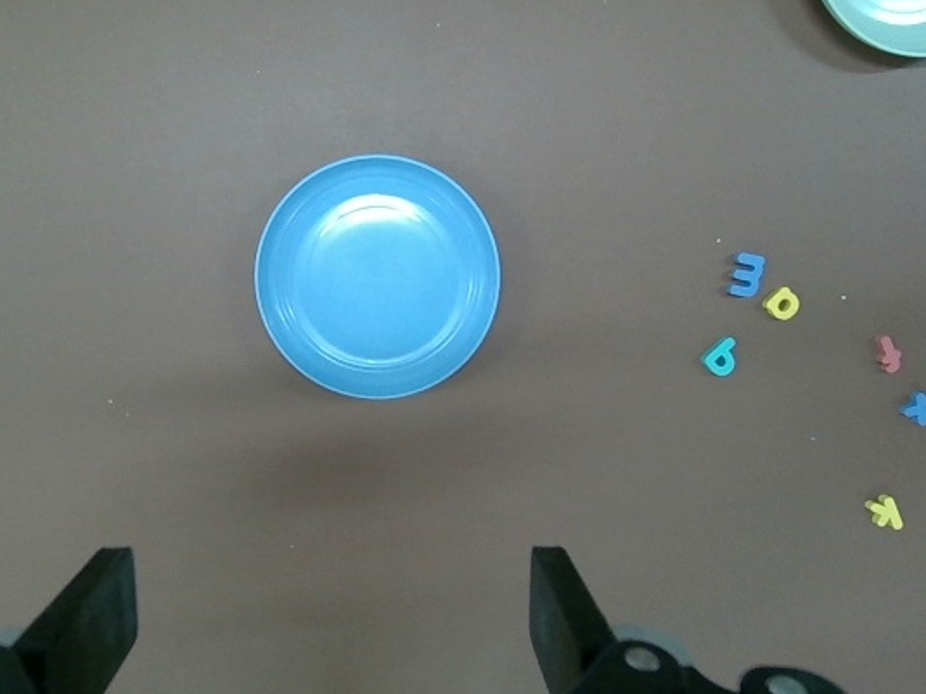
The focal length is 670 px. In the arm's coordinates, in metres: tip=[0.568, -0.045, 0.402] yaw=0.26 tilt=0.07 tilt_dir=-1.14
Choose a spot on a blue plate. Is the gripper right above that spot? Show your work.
Blue plate: at (378, 257)
Spot straight below the gripper: (359, 310)
Error right in the picture: about 0.016 m
Error up in the picture: about 0.044 m
Picture right, in the arm's axes = (cos(yaw), sin(yaw)) = (cos(0.26), sin(0.26)) = (0.966, 0.257)
Picture up, in the arm's axes = (-sin(yaw), cos(yaw)) = (-0.257, 0.966)
Move = error right * picture right + error up * picture up = 0.016 * (0.966, 0.257) + 0.044 * (-0.257, 0.966) = (0.004, 0.047) m
New position = tip + move = (0.568, -0.045) + (0.004, 0.047) = (0.572, 0.002) m
Length of the move = sqrt(0.004^2 + 0.047^2) = 0.047 m
Lined up (within 0.02 m)? 0.047 >= 0.02, so no
